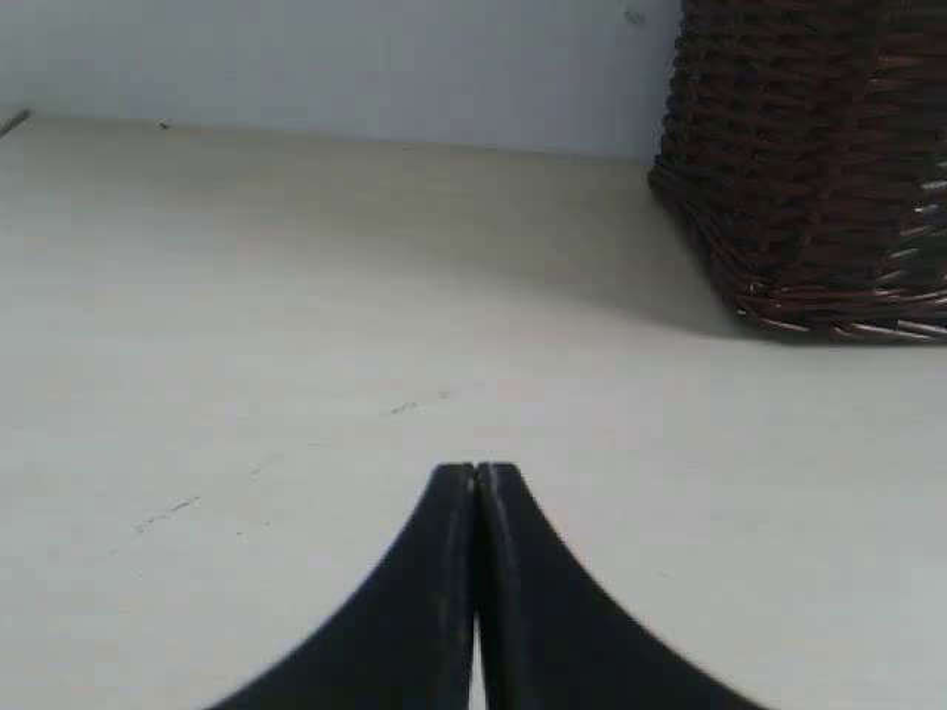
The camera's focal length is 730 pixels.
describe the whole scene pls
The camera looks across a pale, scuffed surface that runs back to a light greyish wall. A dark brown wicker item stands at the upper right, cut off by the frame. Two dark gripper fingers come up from the bottom centre, with their tips close together.
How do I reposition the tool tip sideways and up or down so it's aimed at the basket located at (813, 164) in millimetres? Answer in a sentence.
To aim the arm at the basket located at (813, 164), jog it 188 millimetres to the right and 11 millimetres up.
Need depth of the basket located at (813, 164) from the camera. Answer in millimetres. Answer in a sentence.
The depth of the basket located at (813, 164) is 406 millimetres.
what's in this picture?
A mostly bare, off-white surface with part of a dark brown woven wicker object at the upper right and dark gripper fingers at the bottom.
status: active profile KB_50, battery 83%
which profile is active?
The active profile is KB_50.
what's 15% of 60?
It's 9.
